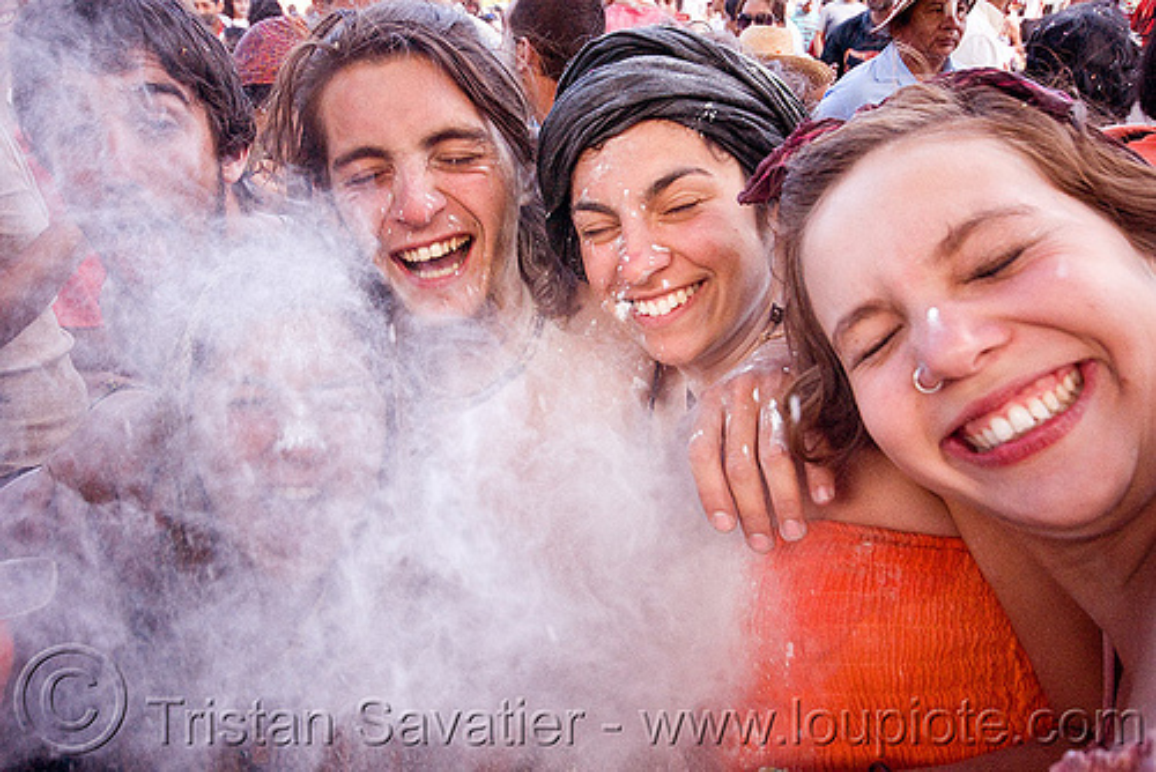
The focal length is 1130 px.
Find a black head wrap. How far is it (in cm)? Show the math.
Pixel: (655, 95)
Opposite edges: (539, 149), (766, 70)
Size in the image = √((766 − 539)² + (149 − 70)²) = 240 px
Real size ≈ 20.0 cm
Distance = focal length × real size / size in the image = 1130 × 20.0 / 240 = 94.2 cm
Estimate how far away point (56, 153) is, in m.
0.798
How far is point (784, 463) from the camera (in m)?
0.783
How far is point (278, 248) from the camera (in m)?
0.950
